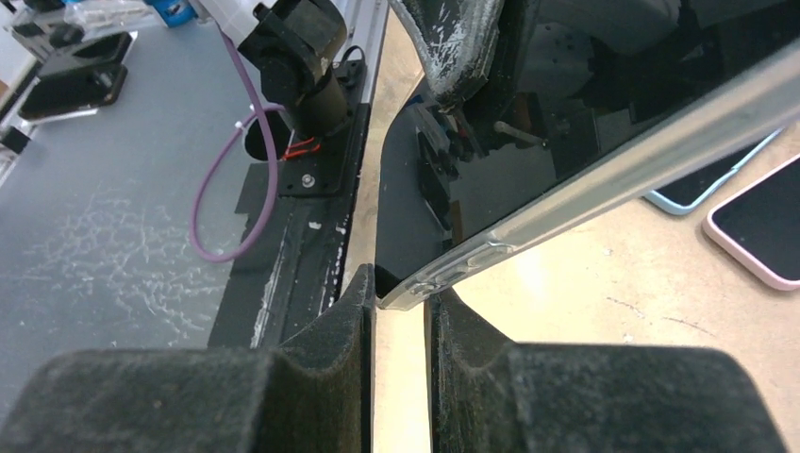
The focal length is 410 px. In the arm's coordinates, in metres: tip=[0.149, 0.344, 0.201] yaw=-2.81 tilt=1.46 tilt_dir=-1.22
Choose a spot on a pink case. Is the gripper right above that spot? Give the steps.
Pink case: pixel (759, 232)
Where the gripper would land: (458, 384)
Offset right in the image ≈ 0.232 m
Offset up in the image ≈ 0.093 m
Image right, in the arm's axes = (cos(yaw), sin(yaw)) = (cos(-2.81), sin(-2.81)) = (-0.946, -0.326)
Image up, in the arm's axes = (-sin(yaw), cos(yaw)) = (0.326, -0.946)
Move = offset right · image right + offset up · image up = 0.232 · (-0.946, -0.326) + 0.093 · (0.326, -0.946) = (-0.189, -0.164) m
Target = tip + move = (0.149, 0.344) + (-0.189, -0.164) = (-0.040, 0.180) m
Distance to move = √((-0.189)² + (-0.164)²) = 0.250 m
Lined up (within 0.02 m)? 0.250 ≥ 0.02, so no
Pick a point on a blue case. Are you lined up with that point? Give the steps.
Blue case: pixel (703, 184)
Where the gripper would land: (458, 384)
Offset right in the image ≈ 0.210 m
Offset up in the image ≈ 0.141 m
Image right, in the arm's axes = (cos(yaw), sin(yaw)) = (cos(-2.81), sin(-2.81)) = (-0.946, -0.326)
Image up, in the arm's axes = (-sin(yaw), cos(yaw)) = (0.326, -0.946)
Move = offset right · image right + offset up · image up = 0.210 · (-0.946, -0.326) + 0.141 · (0.326, -0.946) = (-0.153, -0.202) m
Target = tip + move = (0.149, 0.344) + (-0.153, -0.202) = (-0.004, 0.142) m
Distance to move = √((-0.153)² + (-0.202)²) = 0.253 m
Lined up (within 0.02 m)? 0.253 ≥ 0.02, so no
